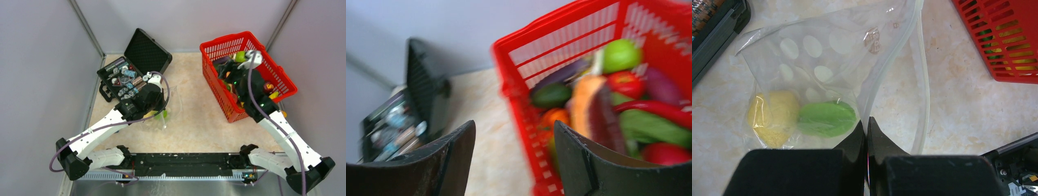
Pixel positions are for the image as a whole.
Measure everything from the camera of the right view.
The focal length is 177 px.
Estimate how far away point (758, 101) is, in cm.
27.5
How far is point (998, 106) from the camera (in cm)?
41.5
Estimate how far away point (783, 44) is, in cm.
28.4
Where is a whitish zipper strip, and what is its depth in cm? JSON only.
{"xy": [925, 81], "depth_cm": 36.7}
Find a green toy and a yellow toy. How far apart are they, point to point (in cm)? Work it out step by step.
Green toy: at (826, 118), depth: about 28.5 cm
Yellow toy: at (773, 116), depth: about 27.3 cm
Difference in the image plane: about 8.0 cm
Depth difference = 28.5 - 27.3 = 1.2 cm
Straight-line distance = sqrt(difference in the image plane^2 + depth difference^2) = sqrt(8.0^2 + 1.2^2) = 8.1 cm
